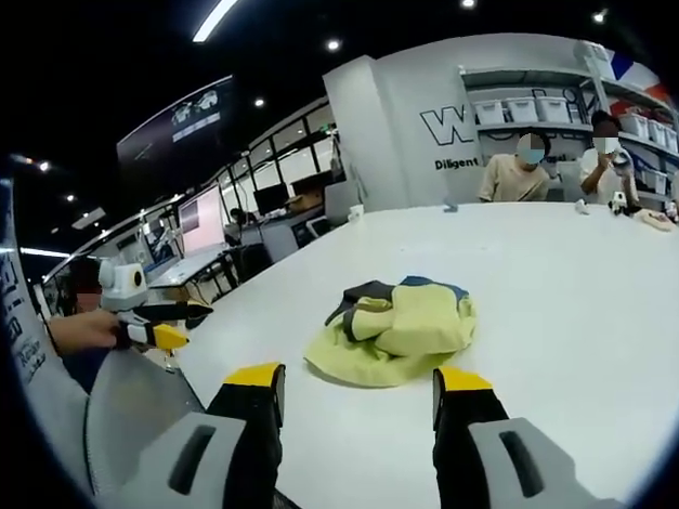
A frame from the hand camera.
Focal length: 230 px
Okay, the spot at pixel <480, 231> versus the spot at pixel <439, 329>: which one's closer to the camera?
the spot at pixel <439, 329>

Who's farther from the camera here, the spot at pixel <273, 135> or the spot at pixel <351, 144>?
the spot at pixel <273, 135>

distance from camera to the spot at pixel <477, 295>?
0.34 meters

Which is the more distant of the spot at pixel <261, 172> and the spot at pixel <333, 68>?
the spot at pixel <261, 172>

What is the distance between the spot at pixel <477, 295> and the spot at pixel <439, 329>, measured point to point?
0.16 meters

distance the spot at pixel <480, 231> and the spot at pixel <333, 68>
3.17 meters

